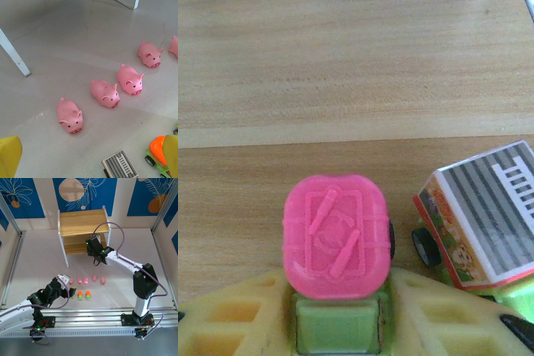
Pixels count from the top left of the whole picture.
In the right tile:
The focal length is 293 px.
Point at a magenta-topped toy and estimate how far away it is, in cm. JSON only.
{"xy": [335, 236], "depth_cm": 6.7}
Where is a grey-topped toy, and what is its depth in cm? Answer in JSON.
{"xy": [498, 215], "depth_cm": 6.7}
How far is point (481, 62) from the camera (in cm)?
13.0
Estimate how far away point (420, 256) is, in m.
0.095
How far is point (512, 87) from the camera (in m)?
0.124
